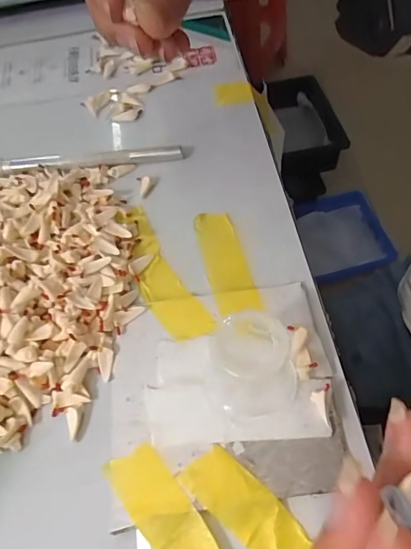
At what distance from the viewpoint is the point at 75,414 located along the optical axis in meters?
0.177

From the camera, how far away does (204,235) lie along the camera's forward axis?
0.230m

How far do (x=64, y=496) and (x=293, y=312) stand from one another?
12.1 cm

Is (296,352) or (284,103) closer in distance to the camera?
(296,352)

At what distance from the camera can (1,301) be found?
0.656 ft

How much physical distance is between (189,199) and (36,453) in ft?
0.481

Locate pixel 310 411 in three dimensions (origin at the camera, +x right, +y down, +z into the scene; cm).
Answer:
(4.2, 5.4, 16.8)

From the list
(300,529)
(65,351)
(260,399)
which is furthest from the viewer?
(65,351)

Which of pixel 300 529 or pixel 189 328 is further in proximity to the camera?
pixel 189 328

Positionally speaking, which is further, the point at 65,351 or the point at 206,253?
the point at 206,253

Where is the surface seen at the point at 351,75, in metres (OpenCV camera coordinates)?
(0.406, -0.542, 1.262)

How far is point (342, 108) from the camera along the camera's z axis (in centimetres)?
128.4

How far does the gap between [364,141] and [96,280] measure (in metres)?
1.280

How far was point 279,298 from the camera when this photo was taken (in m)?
0.202

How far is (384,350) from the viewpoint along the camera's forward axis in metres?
0.327

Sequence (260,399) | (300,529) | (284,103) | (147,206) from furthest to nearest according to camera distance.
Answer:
(284,103) → (147,206) → (260,399) → (300,529)

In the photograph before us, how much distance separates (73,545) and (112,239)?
134 mm

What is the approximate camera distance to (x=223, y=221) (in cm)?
23.5

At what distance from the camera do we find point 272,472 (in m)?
0.158

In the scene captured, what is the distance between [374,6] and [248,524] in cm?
23.9

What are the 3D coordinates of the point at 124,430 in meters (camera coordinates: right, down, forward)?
(-0.032, 0.063, 0.174)

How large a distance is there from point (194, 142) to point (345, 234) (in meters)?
0.940

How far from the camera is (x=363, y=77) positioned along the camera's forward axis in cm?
126.3
